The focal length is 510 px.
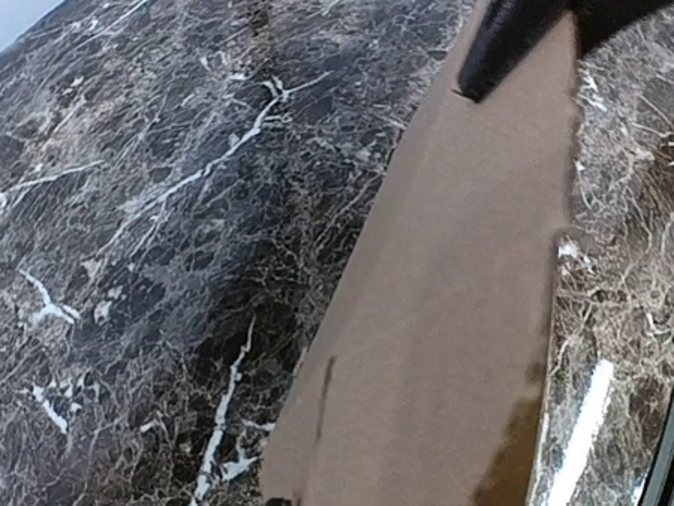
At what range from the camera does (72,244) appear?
32.5 centimetres

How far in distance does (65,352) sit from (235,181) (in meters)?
0.161

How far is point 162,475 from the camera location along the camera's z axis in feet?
0.801

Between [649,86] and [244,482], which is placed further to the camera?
[649,86]

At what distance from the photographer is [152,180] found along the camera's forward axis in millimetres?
352

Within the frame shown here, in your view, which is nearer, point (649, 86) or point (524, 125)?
point (524, 125)

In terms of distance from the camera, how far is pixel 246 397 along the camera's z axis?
266 mm

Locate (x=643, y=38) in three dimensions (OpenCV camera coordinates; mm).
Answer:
(313, -212, 425)

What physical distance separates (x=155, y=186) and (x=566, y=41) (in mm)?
319

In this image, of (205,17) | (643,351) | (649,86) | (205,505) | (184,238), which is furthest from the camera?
(205,17)

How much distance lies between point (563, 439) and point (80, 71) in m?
0.498

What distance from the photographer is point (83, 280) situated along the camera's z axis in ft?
1.015

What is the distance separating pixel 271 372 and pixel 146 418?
76mm

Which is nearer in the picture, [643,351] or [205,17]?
[643,351]

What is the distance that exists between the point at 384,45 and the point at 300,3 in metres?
0.110

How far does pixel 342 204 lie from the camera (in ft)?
1.088

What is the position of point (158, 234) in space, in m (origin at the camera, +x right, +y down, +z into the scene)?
(-0.118, -0.012, 0.326)

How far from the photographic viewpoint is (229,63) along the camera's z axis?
1.370ft

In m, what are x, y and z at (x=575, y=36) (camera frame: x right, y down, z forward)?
(0.045, -0.040, 0.083)

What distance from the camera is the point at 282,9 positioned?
46.0 cm

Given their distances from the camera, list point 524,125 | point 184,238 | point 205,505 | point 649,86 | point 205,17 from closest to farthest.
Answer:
point 524,125 < point 205,505 < point 184,238 < point 649,86 < point 205,17

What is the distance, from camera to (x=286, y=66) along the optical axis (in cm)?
41.0

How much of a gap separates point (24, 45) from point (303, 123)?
1.224ft
